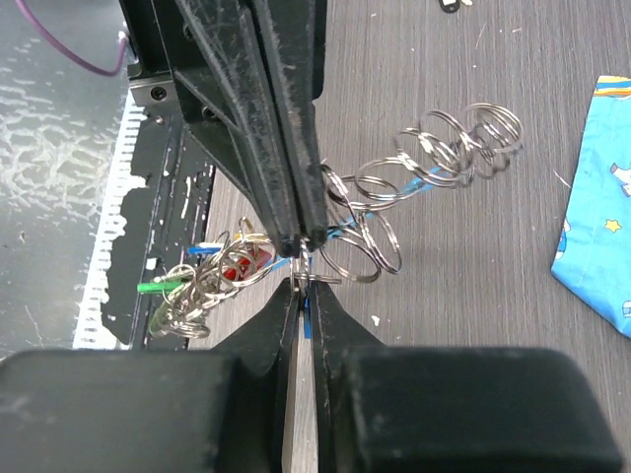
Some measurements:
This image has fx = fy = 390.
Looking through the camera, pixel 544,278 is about 37.7 cm away.
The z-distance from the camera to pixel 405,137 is 42.8 cm.
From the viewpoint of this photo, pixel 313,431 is 37.0 cm away.
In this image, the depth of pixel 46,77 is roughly 50.7 cm.
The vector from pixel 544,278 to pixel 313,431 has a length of 27.0 cm.
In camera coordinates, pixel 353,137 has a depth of 43.7 cm.
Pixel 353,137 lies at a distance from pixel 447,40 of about 16.3 cm.
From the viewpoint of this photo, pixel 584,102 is 41.3 cm away.
